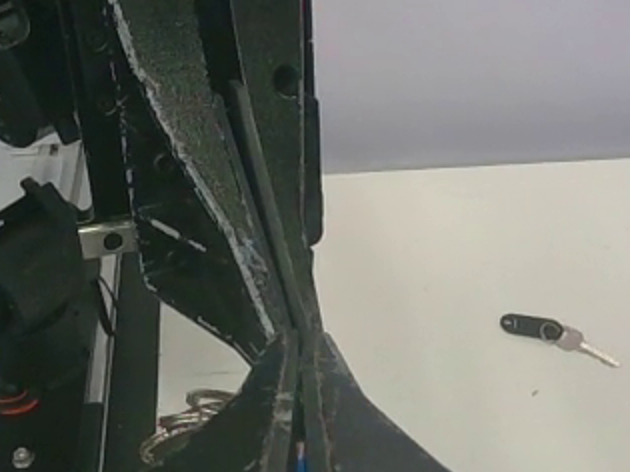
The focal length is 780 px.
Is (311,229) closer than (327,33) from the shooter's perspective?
Yes

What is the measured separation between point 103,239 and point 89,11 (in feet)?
0.23

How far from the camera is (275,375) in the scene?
12.0 centimetres

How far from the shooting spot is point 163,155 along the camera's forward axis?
21.4 cm

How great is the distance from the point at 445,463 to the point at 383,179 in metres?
0.33

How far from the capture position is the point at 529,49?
81.1 cm

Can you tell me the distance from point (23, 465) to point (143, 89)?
372 millimetres

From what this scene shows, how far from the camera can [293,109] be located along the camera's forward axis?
0.20 m

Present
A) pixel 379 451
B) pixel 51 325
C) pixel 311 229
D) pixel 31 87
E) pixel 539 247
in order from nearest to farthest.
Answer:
pixel 379 451
pixel 311 229
pixel 31 87
pixel 51 325
pixel 539 247

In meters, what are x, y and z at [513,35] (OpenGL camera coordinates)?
(0.201, 0.203, -0.799)

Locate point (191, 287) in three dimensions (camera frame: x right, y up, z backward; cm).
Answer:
(-3.5, -1.5, -22.3)

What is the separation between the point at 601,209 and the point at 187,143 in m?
0.63

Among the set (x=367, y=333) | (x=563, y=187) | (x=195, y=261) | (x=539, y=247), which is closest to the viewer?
(x=195, y=261)

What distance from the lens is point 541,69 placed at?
828 millimetres

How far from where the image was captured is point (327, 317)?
0.62m

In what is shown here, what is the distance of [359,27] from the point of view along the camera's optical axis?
0.77m

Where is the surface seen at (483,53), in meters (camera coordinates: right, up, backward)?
(0.172, 0.187, -0.808)

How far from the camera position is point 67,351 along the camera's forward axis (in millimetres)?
529

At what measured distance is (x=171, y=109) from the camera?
7.62 inches

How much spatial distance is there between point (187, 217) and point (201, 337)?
1.281 ft

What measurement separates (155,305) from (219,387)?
0.338 feet

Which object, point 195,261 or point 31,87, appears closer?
point 195,261

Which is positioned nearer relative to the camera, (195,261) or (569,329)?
(195,261)
